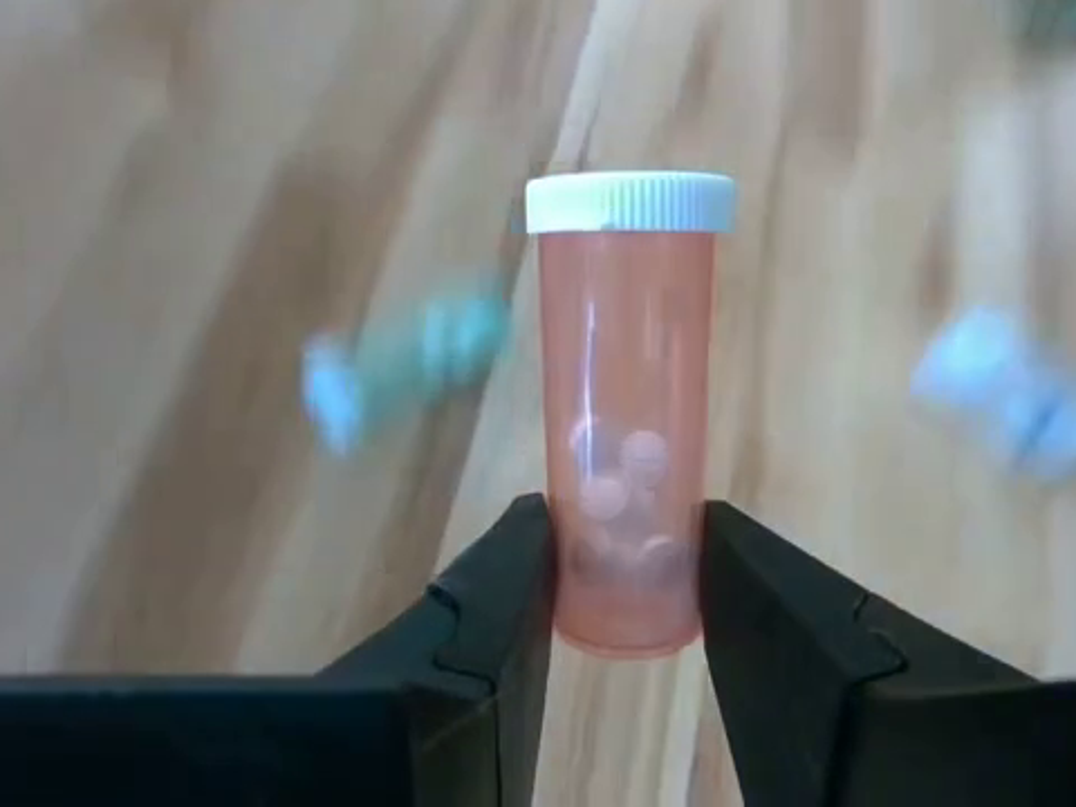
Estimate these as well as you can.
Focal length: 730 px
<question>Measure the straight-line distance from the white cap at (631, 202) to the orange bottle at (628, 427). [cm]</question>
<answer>I'd say 2.7 cm.</answer>
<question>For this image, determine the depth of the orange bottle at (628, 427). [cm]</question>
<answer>9.2 cm.</answer>
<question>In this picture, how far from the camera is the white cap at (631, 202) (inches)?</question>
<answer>3.4 in from the camera.</answer>
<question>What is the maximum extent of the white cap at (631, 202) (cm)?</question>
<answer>Maybe 2.6 cm.</answer>
